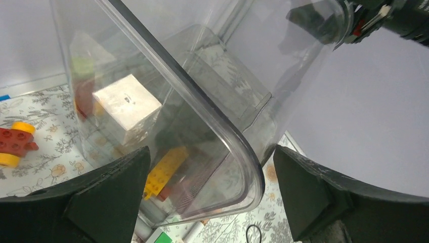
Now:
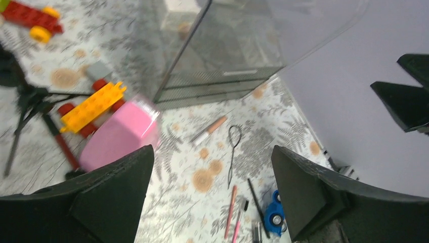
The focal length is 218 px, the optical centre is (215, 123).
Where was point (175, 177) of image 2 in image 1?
out of view
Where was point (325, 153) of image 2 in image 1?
hidden
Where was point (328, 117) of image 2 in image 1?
hidden
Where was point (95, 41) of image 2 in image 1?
[79, 149]
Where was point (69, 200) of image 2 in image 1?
on the gripper
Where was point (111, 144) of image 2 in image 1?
out of view
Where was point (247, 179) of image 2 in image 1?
out of view
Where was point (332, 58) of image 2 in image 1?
[355, 126]
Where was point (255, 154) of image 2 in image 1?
out of view
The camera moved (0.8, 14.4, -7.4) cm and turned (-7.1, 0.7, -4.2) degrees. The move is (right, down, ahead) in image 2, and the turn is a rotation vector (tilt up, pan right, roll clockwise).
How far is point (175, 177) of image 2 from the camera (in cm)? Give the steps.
Same point in image 1: out of view, so can't triangulate
Depth ≈ 41.8 cm
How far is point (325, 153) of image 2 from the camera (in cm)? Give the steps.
Same point in image 1: hidden, so can't triangulate
Depth ≈ 67.8 cm
